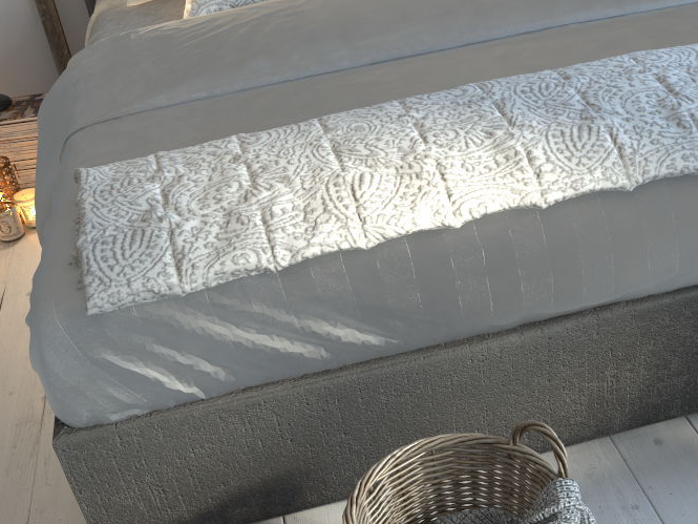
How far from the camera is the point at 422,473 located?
139cm

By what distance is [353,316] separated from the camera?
56.4 inches

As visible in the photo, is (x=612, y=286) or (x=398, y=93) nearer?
(x=612, y=286)

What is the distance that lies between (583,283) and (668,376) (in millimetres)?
322

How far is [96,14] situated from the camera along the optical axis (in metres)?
2.78

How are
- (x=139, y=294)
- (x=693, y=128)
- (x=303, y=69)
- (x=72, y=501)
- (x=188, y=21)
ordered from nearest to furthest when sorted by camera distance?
1. (x=139, y=294)
2. (x=693, y=128)
3. (x=72, y=501)
4. (x=303, y=69)
5. (x=188, y=21)

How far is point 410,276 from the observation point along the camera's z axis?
1.42 meters

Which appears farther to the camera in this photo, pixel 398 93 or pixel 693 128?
pixel 398 93

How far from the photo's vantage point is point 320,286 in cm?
141

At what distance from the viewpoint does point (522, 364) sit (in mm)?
1550

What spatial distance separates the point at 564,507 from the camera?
1.21m

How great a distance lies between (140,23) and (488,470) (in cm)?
171

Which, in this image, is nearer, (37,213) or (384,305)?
(384,305)

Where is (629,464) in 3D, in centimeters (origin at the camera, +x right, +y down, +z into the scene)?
(51, 37, 166)

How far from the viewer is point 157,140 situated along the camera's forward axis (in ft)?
6.04

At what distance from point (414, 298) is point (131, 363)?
1.44ft

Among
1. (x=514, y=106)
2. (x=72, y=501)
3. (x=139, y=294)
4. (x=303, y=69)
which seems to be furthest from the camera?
(x=303, y=69)

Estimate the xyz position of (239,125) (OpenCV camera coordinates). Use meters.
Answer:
(-0.21, -0.26, 1.83)

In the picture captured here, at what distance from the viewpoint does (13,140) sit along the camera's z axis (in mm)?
2996

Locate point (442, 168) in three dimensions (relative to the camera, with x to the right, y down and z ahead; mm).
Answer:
(146, -145, 1458)

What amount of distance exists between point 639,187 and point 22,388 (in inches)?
56.6

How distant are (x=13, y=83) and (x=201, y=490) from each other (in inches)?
89.3

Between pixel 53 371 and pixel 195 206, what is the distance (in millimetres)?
329
